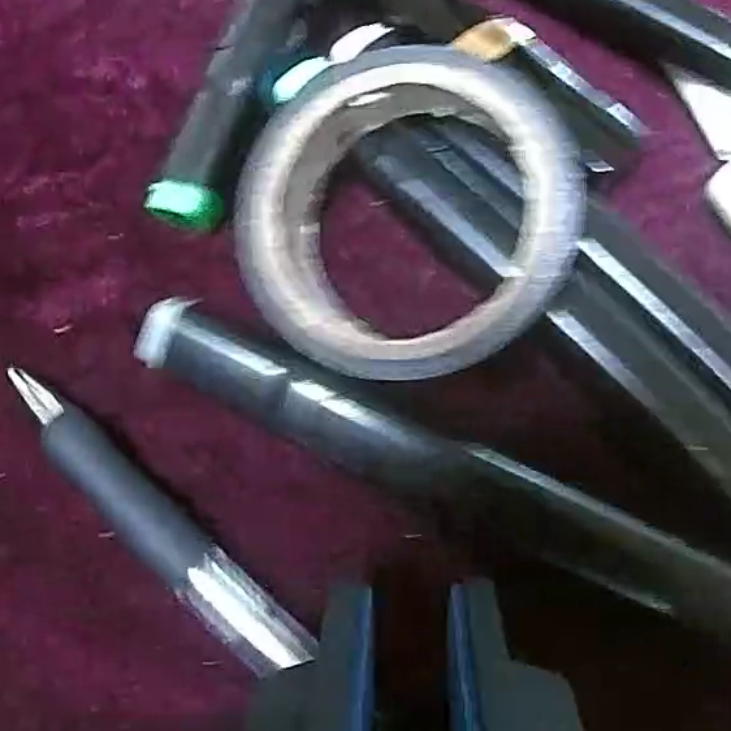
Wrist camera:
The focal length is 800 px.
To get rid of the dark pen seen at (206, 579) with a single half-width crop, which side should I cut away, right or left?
left
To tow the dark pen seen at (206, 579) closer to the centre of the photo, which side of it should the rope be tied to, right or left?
right
